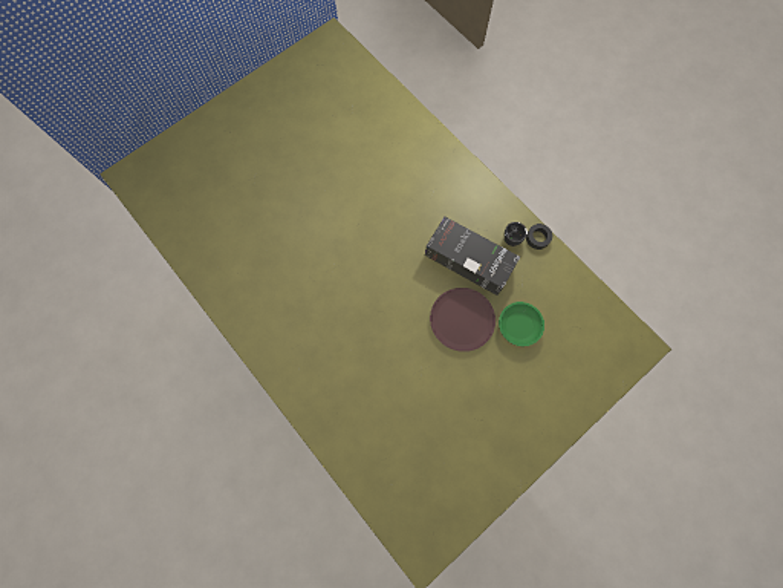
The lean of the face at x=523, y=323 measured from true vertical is 89 degrees.
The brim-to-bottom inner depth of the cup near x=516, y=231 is 0.028 m.
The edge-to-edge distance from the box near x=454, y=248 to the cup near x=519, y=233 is 0.032 m.
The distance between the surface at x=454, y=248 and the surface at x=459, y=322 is 0.153 m.
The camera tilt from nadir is 16 degrees.
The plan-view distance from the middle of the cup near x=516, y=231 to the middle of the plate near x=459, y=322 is 0.219 m.
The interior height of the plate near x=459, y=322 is 0.008 m.
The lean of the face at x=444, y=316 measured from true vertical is 88 degrees.
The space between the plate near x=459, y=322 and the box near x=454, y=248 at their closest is 0.016 m.
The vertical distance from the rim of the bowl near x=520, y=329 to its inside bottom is 0.018 m.
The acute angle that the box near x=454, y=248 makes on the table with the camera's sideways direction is 31 degrees.
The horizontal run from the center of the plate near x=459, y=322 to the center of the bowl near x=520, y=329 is 0.119 m.
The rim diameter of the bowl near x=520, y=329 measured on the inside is 0.084 m.
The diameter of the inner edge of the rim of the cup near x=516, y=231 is 0.041 m.
